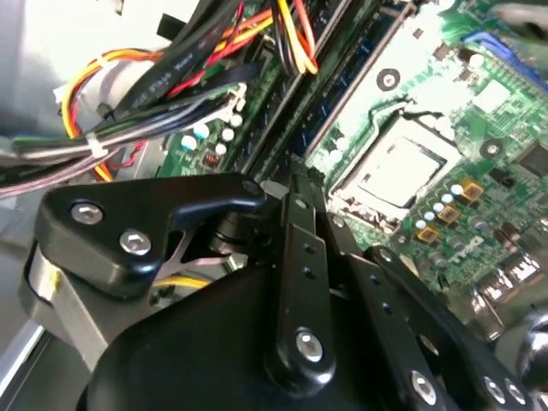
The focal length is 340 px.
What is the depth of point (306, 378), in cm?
5.8
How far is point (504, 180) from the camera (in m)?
0.19
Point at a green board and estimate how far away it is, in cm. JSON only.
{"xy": [495, 104], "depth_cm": 17.2}
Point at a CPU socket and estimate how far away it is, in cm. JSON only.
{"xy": [409, 157], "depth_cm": 18.3}
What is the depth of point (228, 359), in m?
0.06
